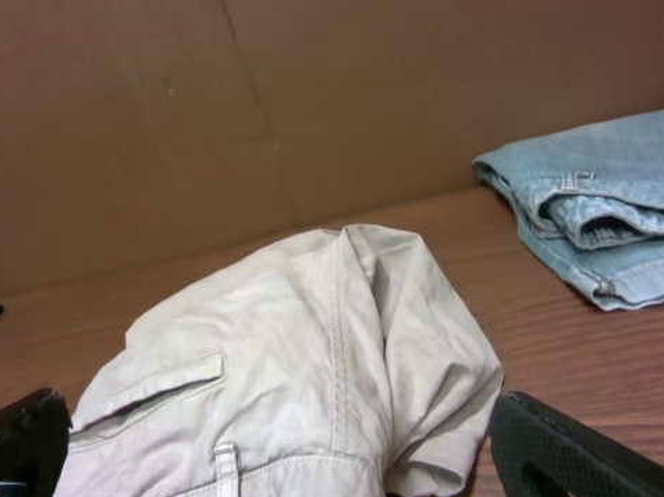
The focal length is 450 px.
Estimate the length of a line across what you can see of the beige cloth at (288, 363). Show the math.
Actual size: about 26.8 cm
Endpoints: (109, 363), (499, 363)
Size in pixels = 499 - 109 = 390 px
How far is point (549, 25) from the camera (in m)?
0.49
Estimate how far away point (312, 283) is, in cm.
35.2
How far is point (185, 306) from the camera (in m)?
0.37
